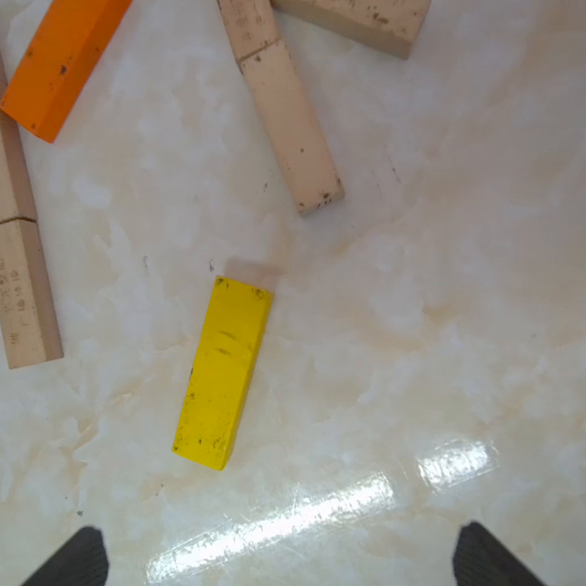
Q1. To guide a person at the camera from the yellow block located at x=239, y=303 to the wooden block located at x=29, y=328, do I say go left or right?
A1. left

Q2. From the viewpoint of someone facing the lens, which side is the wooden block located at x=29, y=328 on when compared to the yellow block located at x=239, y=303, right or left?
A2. right

